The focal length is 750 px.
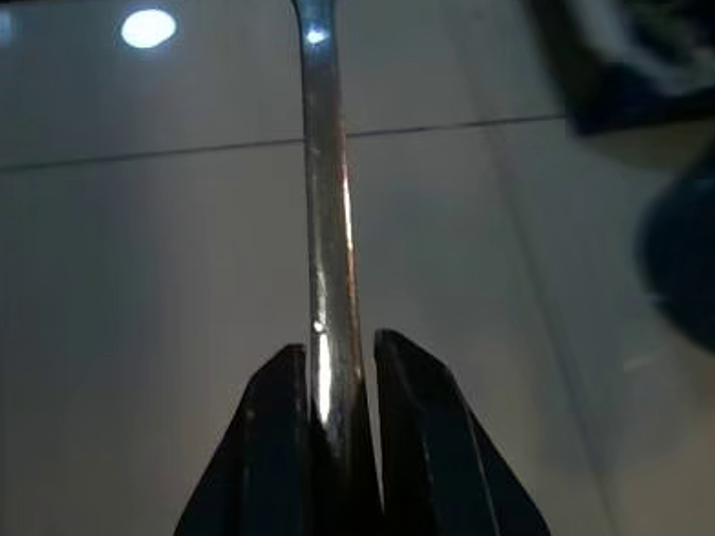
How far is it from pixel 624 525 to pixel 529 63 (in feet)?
1.796

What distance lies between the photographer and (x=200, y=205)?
31.52 inches

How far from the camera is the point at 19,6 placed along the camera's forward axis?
841mm

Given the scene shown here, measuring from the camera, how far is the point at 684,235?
0.825m

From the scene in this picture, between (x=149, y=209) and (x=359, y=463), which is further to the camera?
(x=149, y=209)

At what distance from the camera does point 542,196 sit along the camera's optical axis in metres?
0.887

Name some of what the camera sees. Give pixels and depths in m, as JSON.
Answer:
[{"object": "fork", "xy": [313, 119], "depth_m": 0.115}]

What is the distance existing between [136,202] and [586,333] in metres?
0.510

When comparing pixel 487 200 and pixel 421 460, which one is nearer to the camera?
pixel 421 460

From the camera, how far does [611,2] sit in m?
0.897

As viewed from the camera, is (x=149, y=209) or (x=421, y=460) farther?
(x=149, y=209)

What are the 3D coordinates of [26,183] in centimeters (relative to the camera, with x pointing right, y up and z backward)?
(-35.8, 9.1, -77.4)

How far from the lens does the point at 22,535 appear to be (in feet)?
2.121

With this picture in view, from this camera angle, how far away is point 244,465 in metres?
0.076

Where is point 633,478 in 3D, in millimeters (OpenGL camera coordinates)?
(282, -217, -800)

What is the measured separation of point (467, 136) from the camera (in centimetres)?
89.4

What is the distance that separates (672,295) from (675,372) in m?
0.084

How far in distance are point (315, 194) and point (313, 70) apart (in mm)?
21
